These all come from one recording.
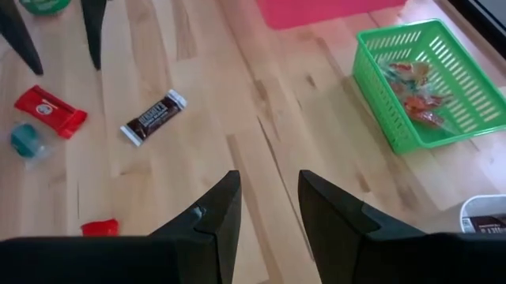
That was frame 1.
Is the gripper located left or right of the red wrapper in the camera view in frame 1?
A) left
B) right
B

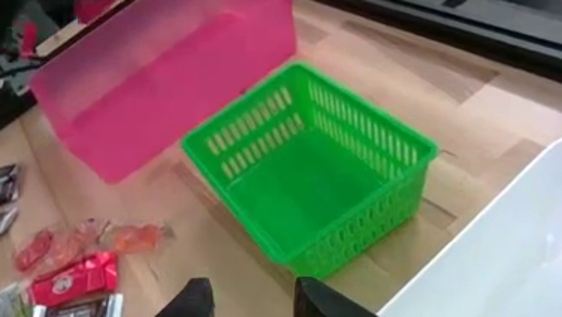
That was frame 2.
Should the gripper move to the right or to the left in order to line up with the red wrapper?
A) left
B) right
A

